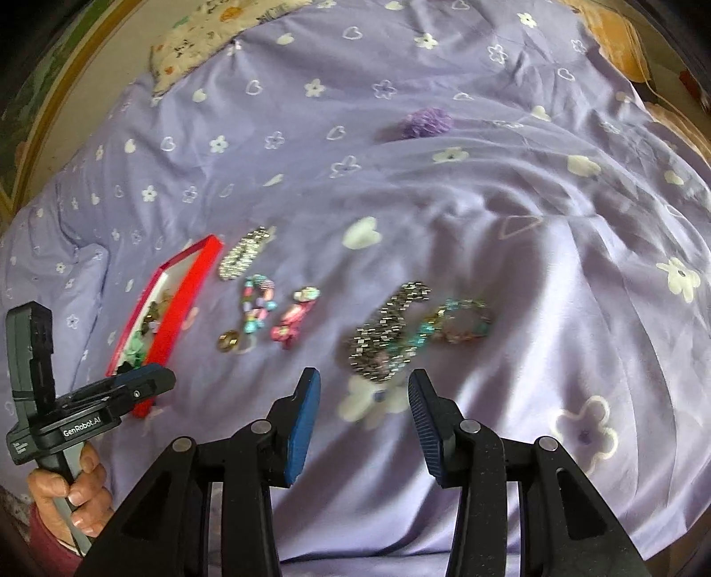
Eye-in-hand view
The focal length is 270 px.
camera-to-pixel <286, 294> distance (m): 0.24
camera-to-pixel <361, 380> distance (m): 0.16
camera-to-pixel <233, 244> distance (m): 0.37
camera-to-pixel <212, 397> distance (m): 0.19
